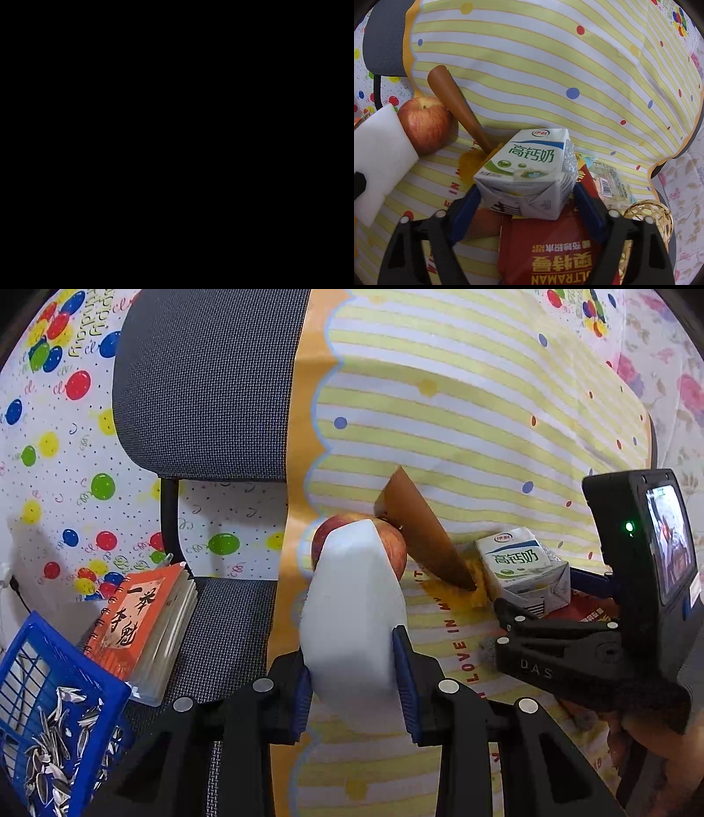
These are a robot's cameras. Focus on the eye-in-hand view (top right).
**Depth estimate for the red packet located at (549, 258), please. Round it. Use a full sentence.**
The red packet located at (549, 258) has a depth from the camera of 0.07 m.

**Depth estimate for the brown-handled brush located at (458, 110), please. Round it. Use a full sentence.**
The brown-handled brush located at (458, 110) has a depth from the camera of 0.14 m.

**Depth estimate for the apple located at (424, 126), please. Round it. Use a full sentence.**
The apple located at (424, 126) has a depth from the camera of 0.12 m.

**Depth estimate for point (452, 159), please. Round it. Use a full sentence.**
Point (452, 159) has a depth from the camera of 0.16 m.

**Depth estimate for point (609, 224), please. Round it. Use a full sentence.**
Point (609, 224) has a depth from the camera of 0.06 m.

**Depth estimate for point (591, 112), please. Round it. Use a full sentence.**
Point (591, 112) has a depth from the camera of 0.16 m.

